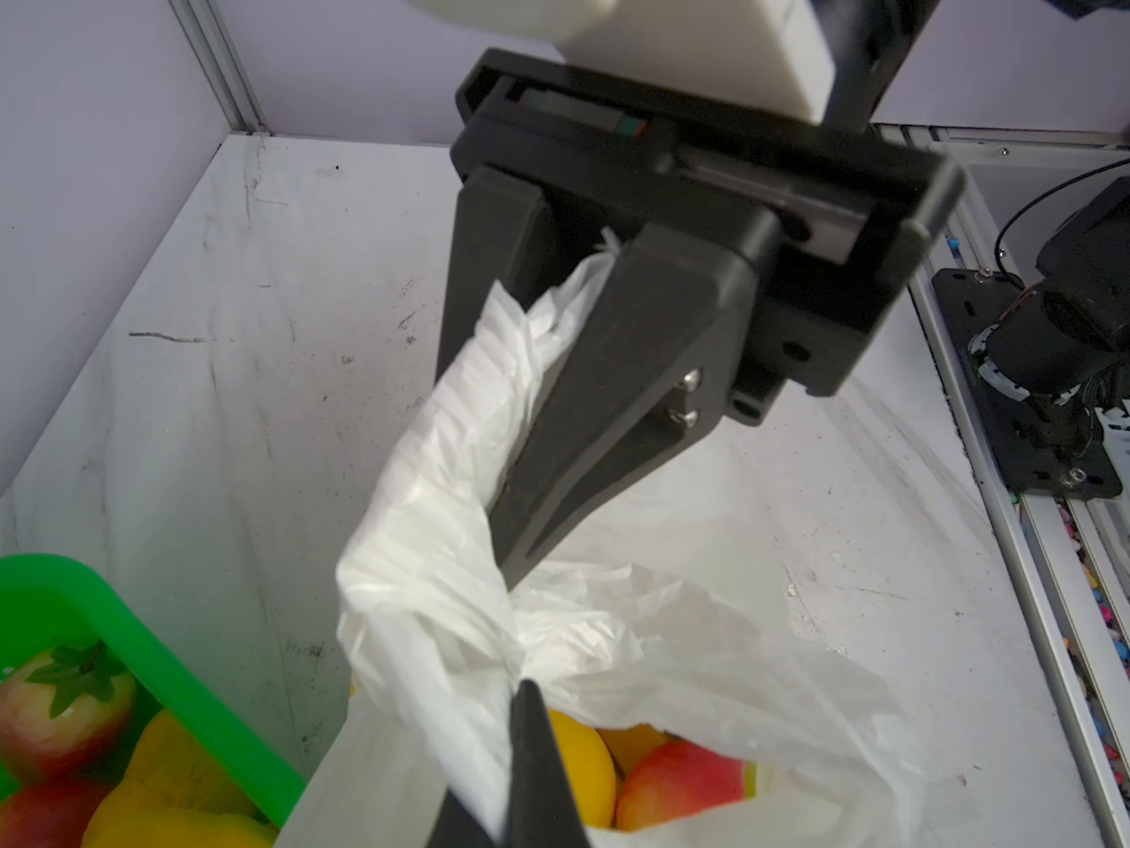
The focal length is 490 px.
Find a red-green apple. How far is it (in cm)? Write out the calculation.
Location: (61, 706)
Opposite edges: (28, 661), (93, 760)
Size in pixels = sqrt((93 - 28)^2 + (760 - 661)^2) = 118 px
Actual size ≈ 5.8 cm
Distance = focal length * actual size / size in pixels = 490 * 5.8 / 118 = 24.1 cm
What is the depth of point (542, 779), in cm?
6.9
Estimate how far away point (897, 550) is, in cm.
33.2
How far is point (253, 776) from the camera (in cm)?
19.8
